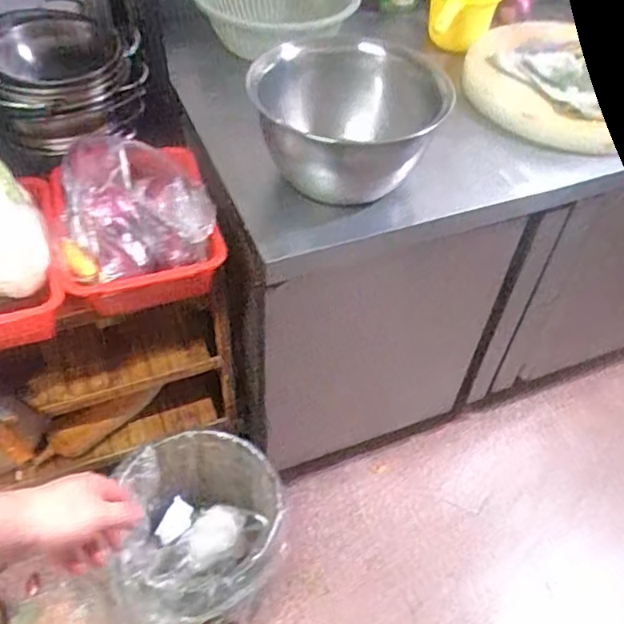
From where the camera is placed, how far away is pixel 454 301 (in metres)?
1.23

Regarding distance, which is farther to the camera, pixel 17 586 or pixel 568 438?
pixel 568 438

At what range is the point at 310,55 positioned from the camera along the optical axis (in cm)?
98.9

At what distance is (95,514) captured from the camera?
0.54 metres

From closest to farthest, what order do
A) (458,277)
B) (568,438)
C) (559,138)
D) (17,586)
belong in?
(559,138), (458,277), (17,586), (568,438)

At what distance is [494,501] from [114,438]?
0.91 m

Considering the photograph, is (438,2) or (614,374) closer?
(438,2)

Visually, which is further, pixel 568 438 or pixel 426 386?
pixel 568 438

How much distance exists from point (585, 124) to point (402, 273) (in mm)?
403

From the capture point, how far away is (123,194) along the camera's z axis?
2.994 feet

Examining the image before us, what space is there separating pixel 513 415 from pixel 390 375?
1.645 ft

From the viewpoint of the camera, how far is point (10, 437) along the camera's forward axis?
109.3 centimetres

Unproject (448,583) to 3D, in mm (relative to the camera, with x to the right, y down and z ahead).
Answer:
(304, 606, 1373)

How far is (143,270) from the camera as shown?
2.818 ft

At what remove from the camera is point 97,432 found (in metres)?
1.23

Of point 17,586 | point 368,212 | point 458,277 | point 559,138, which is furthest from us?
point 17,586

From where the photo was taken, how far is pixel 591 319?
1.47m

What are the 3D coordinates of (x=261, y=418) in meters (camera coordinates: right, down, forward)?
(-0.110, 0.229, 1.331)

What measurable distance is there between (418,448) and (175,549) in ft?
2.13

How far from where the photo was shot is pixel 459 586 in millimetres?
1369

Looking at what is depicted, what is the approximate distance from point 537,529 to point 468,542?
0.18 m

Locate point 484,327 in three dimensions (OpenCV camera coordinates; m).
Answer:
(0.361, 0.033, 1.288)

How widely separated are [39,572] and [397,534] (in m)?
0.81
